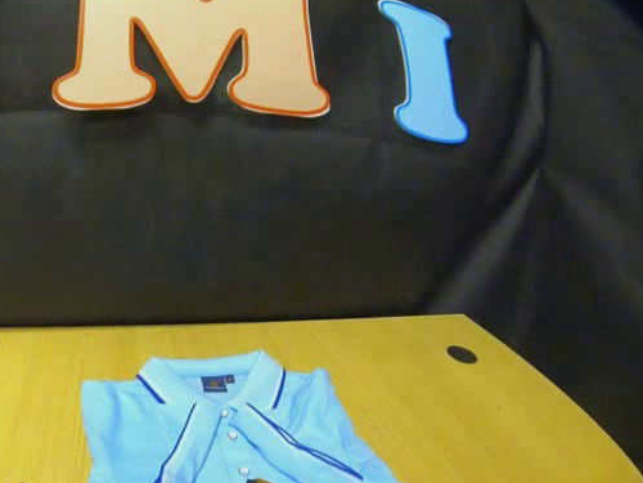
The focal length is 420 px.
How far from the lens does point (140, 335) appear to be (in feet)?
1.566

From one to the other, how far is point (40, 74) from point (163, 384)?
0.414 m

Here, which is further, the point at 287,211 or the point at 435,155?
the point at 435,155

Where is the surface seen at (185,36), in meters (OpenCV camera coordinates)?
(-0.123, -0.276, 0.410)

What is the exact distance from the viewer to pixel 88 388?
0.333 meters

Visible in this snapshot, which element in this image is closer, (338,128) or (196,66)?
(196,66)

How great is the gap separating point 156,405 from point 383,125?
1.620 ft

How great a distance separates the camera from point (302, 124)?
50.1 centimetres

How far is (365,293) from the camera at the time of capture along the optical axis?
0.650 meters

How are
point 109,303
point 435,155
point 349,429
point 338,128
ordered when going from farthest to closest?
point 435,155
point 338,128
point 109,303
point 349,429

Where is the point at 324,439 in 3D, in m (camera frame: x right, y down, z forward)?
(0.016, 0.203, 0.347)

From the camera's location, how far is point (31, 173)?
368mm

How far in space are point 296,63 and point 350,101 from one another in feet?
0.290

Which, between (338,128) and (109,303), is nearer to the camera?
(109,303)

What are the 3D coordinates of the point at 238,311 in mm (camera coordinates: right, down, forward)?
(-116, 111, 561)

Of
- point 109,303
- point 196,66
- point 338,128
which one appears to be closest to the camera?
point 196,66

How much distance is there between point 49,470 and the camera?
0.740 feet

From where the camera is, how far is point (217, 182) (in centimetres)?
48.0

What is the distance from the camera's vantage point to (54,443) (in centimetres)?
25.7

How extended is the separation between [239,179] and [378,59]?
29.3 centimetres

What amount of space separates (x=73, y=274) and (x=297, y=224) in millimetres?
298

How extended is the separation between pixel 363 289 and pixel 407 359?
0.473 feet

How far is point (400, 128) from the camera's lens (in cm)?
57.5
